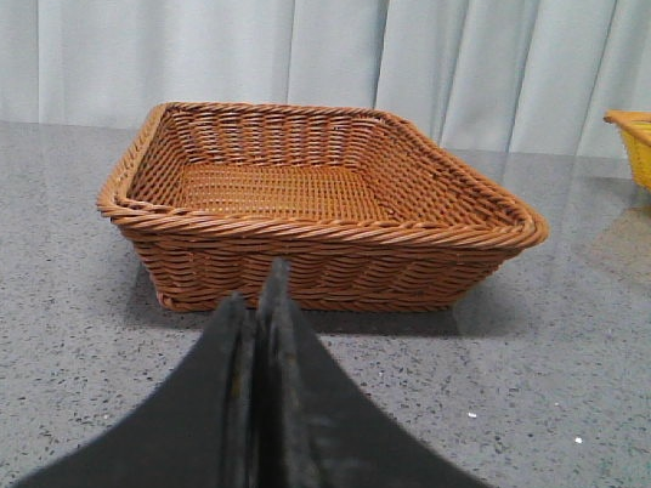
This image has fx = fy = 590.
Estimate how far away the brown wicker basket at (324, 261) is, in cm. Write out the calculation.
True size ≈ 24.0 cm
Edges: (97, 207), (530, 207)
Size in pixels = 530 − 97 = 433 px
Distance = focal length × true size ÷ size in pixels = 590 × 24.0 ÷ 433 = 32.7 cm
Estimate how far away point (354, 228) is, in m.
0.292
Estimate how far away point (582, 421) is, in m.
0.269
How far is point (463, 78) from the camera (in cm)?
77.3
